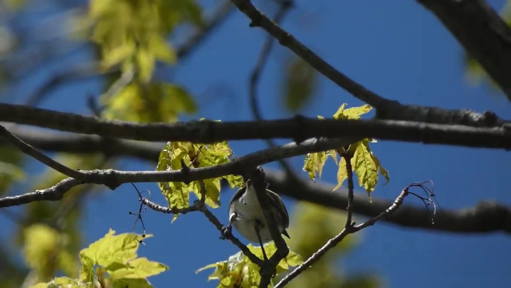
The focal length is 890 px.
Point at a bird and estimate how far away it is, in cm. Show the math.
Pixel: (255, 214)
Edge pixels: (232, 199), (290, 237)
Span in pixels = sqrt((290 - 232)**2 + (237 - 199)**2) = 69 px
Actual span ~ 6.3 cm
Depth = focal length * actual span / span in pixels = 890 * 6.3 / 69 = 81.3 cm
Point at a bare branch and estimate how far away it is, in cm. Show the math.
Pixel: (208, 215)
Edge pixels: (140, 198), (261, 262)
Span in pixels = sqrt((261 - 140)**2 + (262 - 198)**2) = 137 px
Actual span ~ 11.0 cm
Depth = focal length * actual span / span in pixels = 890 * 11.0 / 137 = 71.5 cm
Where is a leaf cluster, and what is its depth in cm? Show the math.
Pixel: (356, 153)
Edge pixels: (333, 115), (369, 198)
Span in pixels = sqrt((369 - 333)**2 + (198 - 115)**2) = 90 px
Actual span ~ 7.3 cm
Depth = focal length * actual span / span in pixels = 890 * 7.3 / 90 = 72.2 cm
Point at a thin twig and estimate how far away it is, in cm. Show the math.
Pixel: (339, 239)
Edge pixels: (275, 285), (408, 188)
Span in pixels = sqrt((408 - 275)**2 + (285 - 188)**2) = 165 px
Actual span ~ 13.0 cm
Depth = focal length * actual span / span in pixels = 890 * 13.0 / 165 = 70.1 cm
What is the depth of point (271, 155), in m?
0.592
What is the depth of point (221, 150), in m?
0.733
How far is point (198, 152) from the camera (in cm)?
73.3
